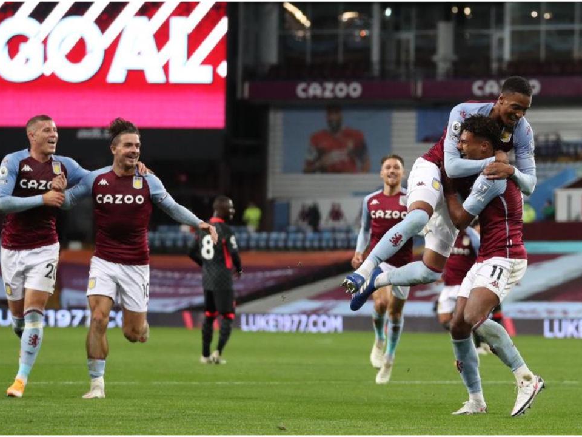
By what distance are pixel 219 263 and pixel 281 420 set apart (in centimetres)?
874

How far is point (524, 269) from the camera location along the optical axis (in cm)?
1041

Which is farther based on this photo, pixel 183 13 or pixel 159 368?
pixel 183 13

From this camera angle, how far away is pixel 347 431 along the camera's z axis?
9.11 m

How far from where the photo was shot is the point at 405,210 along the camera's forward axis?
1467 centimetres

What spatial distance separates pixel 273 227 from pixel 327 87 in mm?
5557

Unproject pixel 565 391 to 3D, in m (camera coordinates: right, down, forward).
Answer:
(2.85, 1.80, 13.58)

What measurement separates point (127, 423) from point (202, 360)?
8735 millimetres

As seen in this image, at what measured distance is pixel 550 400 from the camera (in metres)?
12.3

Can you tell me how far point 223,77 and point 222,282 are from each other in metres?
11.6

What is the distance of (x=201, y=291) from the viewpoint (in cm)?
3664

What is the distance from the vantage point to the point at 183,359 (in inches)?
757

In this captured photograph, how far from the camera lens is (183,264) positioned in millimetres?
38282

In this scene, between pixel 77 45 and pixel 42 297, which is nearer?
pixel 42 297

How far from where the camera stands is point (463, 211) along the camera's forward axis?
1036 cm

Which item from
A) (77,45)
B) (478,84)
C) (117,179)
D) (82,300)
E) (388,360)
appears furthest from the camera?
(478,84)

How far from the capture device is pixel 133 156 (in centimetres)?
1169

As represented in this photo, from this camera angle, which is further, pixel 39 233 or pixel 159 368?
pixel 159 368

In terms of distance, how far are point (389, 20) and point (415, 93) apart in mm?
5576

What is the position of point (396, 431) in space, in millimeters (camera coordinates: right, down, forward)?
(734, 1488, 9137)

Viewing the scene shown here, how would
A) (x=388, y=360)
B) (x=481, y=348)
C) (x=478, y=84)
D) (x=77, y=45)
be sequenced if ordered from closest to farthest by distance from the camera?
(x=388, y=360) < (x=481, y=348) < (x=77, y=45) < (x=478, y=84)

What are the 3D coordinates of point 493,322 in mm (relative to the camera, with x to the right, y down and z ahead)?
(1595, 820, 10309)

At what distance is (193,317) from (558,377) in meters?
16.7
